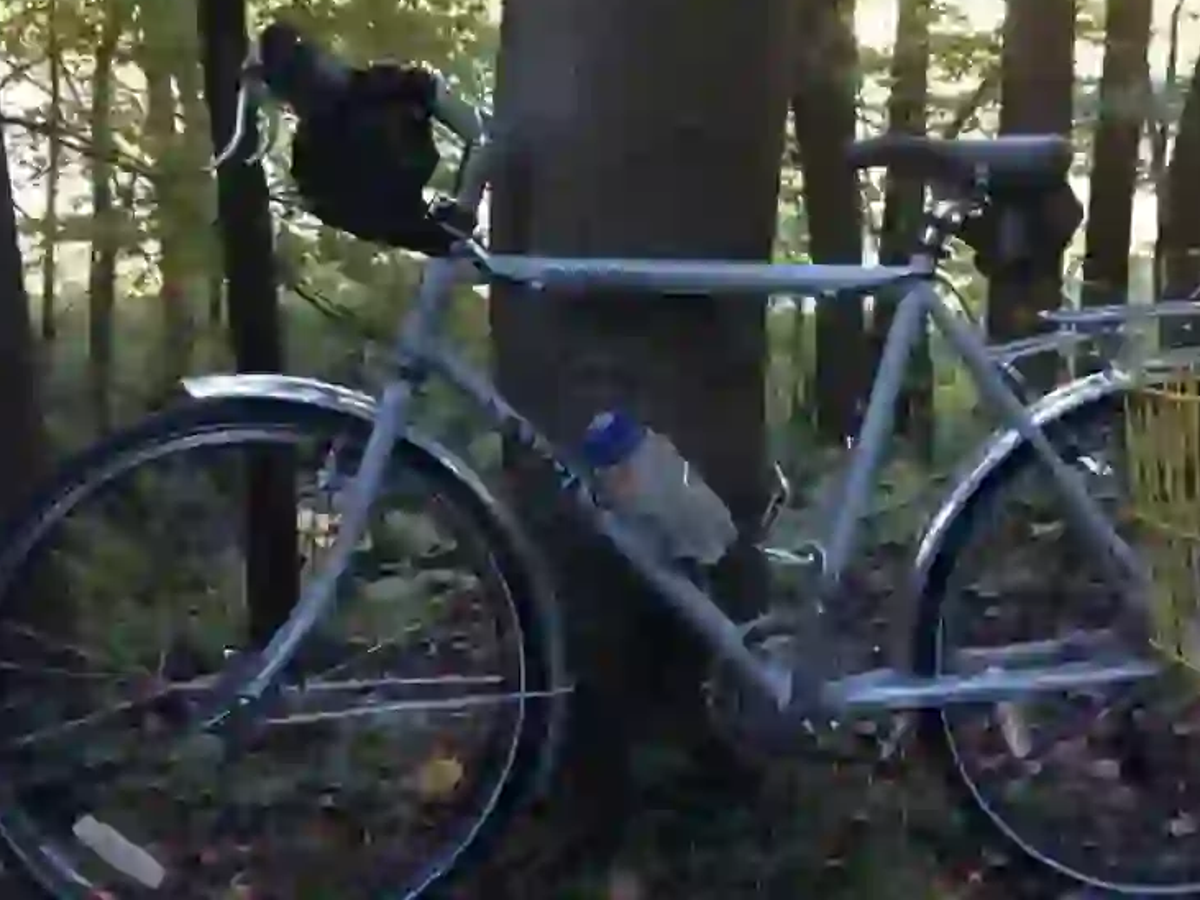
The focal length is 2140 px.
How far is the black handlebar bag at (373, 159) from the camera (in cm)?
313.3
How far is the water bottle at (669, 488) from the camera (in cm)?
332.2
